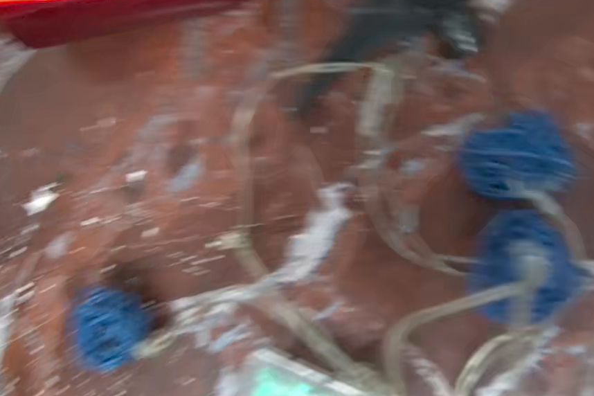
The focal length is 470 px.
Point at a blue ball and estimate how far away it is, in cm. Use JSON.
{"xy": [110, 319], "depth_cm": 18.7}
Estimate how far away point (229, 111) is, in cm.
20.2
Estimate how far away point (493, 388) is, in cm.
16.7
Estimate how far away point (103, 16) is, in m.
0.185
